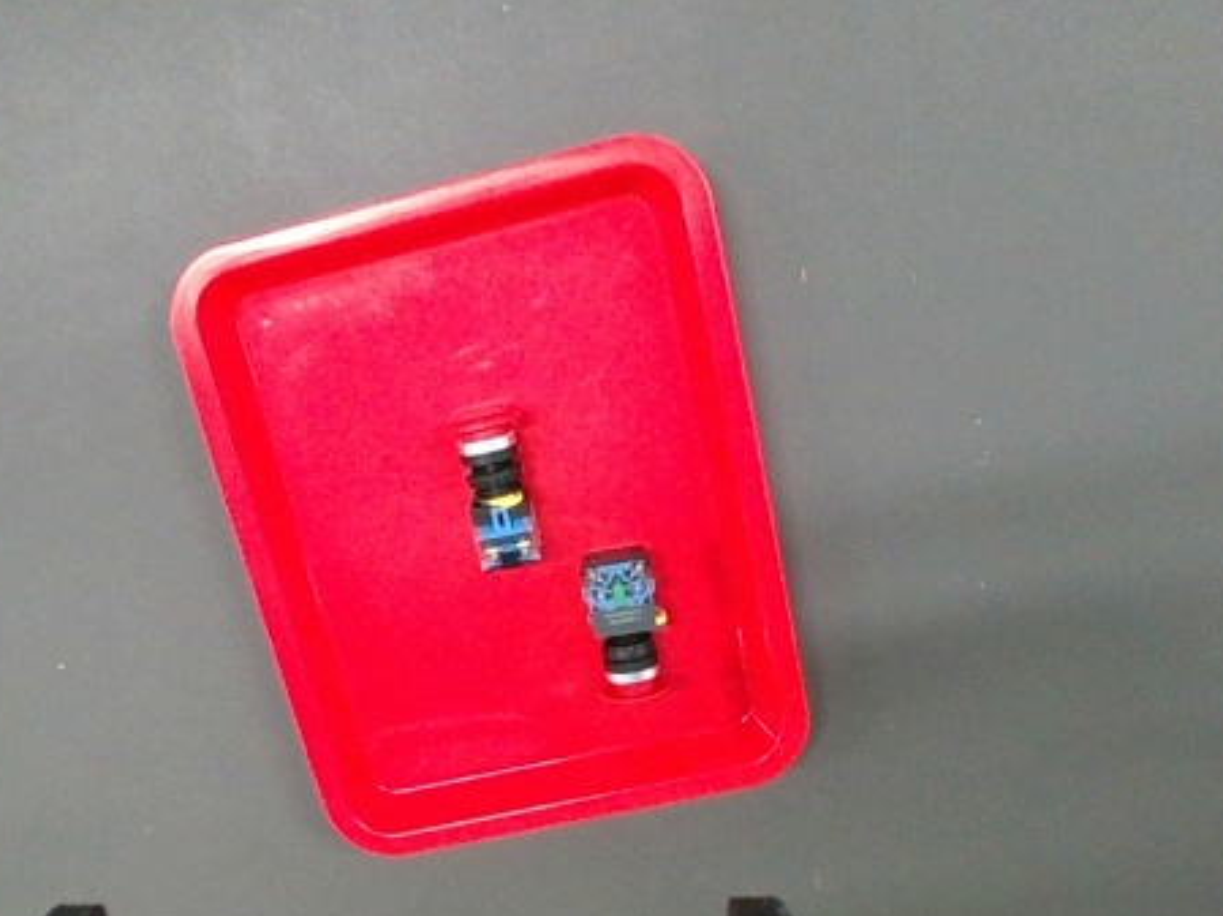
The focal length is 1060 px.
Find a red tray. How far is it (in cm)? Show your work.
Location: (544, 294)
Edges: (424, 195), (589, 815)
Span in pixels = sqrt((589 - 424)^2 + (815 - 195)^2) = 642 px
Real span: about 32.9 cm
Distance from the camera = focal length * real span / span in pixels = 1060 * 32.9 / 642 = 54.3 cm
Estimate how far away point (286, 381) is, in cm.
53.9
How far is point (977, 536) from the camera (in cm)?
54.0
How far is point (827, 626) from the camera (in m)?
0.558
